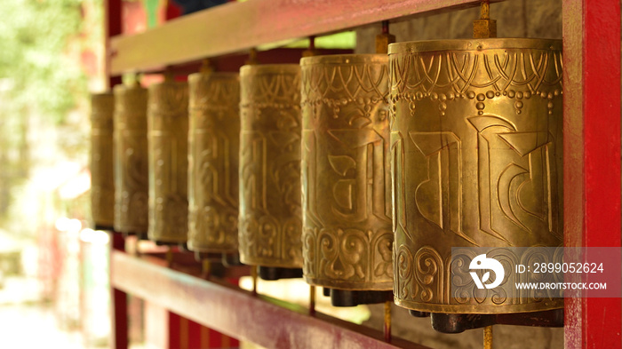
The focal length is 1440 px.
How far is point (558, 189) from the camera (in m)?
1.909
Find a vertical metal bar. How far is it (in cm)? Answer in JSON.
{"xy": [387, 321], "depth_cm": 223.3}
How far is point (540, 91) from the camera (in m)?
1.905
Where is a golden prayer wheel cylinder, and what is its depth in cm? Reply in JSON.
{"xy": [472, 163], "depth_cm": 189.1}
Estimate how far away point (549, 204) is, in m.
1.904
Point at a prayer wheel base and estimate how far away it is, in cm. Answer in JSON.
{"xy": [492, 320], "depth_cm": 197.4}
